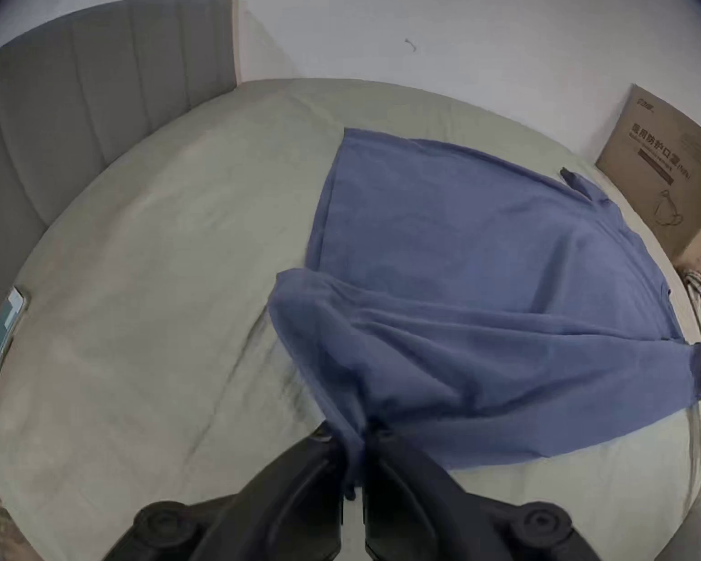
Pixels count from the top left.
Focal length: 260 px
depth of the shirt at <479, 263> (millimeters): 189
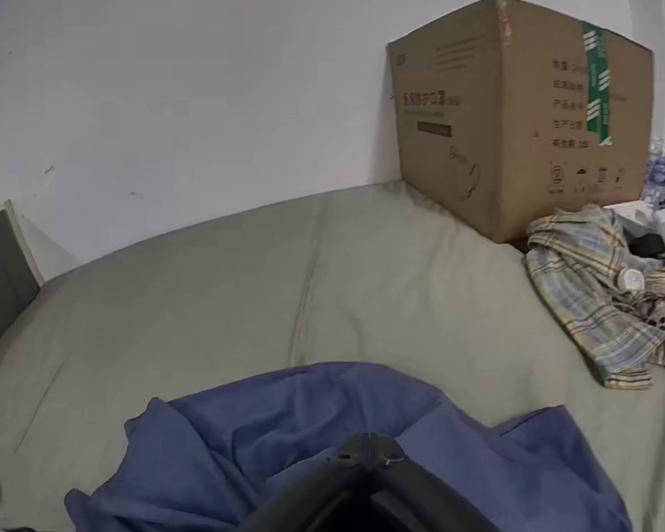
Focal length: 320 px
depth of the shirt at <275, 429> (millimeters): 283
